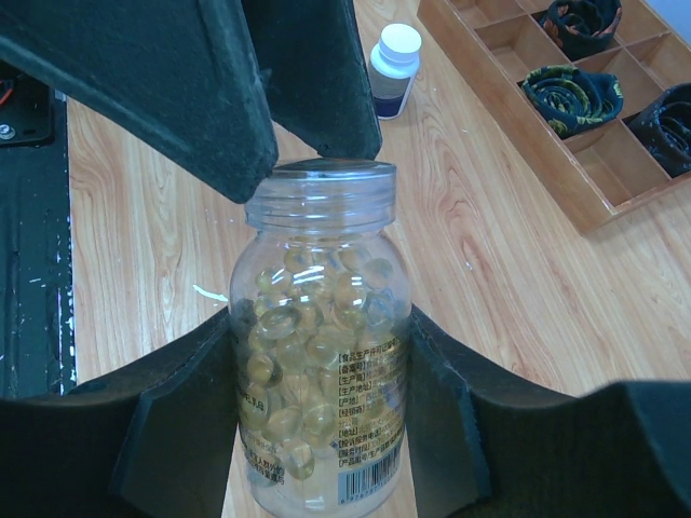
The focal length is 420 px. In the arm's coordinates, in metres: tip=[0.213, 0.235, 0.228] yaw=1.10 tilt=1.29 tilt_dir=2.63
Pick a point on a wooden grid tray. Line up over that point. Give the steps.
Wooden grid tray: pixel (581, 167)
Going straight down, the gripper lands at: (324, 311)
Error right in the picture ≈ 0.270 m
Error up in the picture ≈ 0.205 m
Picture right, in the arm's axes = (cos(yaw), sin(yaw)) = (cos(1.10), sin(1.10)) = (0.454, 0.891)
Picture up, in the arm's axes = (-sin(yaw), cos(yaw)) = (-0.891, 0.454)
Move = error right * picture right + error up * picture up = 0.270 * (0.454, 0.891) + 0.205 * (-0.891, 0.454) = (-0.060, 0.334) m
Target = tip + move = (0.213, 0.235) + (-0.060, 0.334) = (0.153, 0.569) m
Distance to move = sqrt((-0.060)^2 + 0.334^2) = 0.339 m
Lined up before moving (within 0.02 m)? 0.339 >= 0.02, so no
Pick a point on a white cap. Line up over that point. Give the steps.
White cap: pixel (400, 42)
Going straight down, the gripper lands at: (324, 311)
Error right in the picture ≈ 0.080 m
Error up in the picture ≈ 0.299 m
Picture right, in the arm's axes = (cos(yaw), sin(yaw)) = (cos(1.10), sin(1.10)) = (0.454, 0.891)
Picture up, in the arm's axes = (-sin(yaw), cos(yaw)) = (-0.891, 0.454)
Move = error right * picture right + error up * picture up = 0.080 * (0.454, 0.891) + 0.299 * (-0.891, 0.454) = (-0.230, 0.207) m
Target = tip + move = (0.213, 0.235) + (-0.230, 0.207) = (-0.017, 0.442) m
Distance to move = sqrt((-0.230)^2 + 0.207^2) = 0.309 m
Lined up before moving (within 0.02 m)? 0.309 >= 0.02, so no
